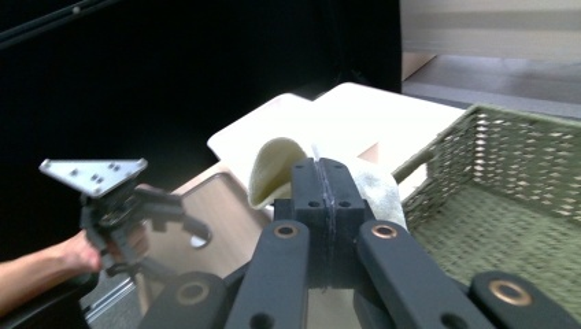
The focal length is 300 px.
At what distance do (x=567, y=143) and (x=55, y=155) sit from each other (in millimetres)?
1487

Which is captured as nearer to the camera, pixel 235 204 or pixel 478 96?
pixel 235 204

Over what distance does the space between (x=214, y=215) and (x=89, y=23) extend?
99.8 centimetres

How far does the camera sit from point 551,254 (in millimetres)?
295

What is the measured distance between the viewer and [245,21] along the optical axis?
137.9 centimetres

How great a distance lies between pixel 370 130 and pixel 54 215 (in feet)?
4.583

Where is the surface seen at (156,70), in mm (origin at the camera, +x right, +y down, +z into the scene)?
(-560, -390, 1248)

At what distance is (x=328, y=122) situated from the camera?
53.4 cm

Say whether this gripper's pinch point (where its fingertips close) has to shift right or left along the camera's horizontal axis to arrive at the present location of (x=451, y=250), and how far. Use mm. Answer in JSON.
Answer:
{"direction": "right", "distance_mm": 172}

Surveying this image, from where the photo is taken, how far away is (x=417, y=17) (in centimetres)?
155.7

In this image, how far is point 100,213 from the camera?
0.318 meters

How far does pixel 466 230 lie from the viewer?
0.343 metres

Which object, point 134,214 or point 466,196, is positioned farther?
point 466,196

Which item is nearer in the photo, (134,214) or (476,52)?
(134,214)

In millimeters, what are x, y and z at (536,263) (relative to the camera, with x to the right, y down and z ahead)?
(245, 100, 293)

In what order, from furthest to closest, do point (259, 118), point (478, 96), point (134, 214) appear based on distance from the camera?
point (478, 96)
point (259, 118)
point (134, 214)

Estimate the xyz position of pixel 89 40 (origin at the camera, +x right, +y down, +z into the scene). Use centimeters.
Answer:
(-73.4, -45.1, 108.2)

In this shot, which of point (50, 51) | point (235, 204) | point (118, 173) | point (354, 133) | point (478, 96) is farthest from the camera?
point (478, 96)

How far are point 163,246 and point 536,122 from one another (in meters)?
0.536

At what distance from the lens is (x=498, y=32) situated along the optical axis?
1.309 meters

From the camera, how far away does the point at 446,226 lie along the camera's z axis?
354 millimetres

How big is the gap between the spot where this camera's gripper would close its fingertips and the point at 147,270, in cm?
26.3

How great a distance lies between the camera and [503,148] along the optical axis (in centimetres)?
33.5

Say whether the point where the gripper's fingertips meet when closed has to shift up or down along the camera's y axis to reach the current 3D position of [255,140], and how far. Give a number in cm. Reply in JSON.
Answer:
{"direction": "up", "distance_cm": 5.2}

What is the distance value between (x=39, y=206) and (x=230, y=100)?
92.3 cm

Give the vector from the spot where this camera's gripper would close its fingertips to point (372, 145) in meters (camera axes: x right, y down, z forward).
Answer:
(0.104, -0.030, 0.297)

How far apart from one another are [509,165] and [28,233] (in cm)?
162.3
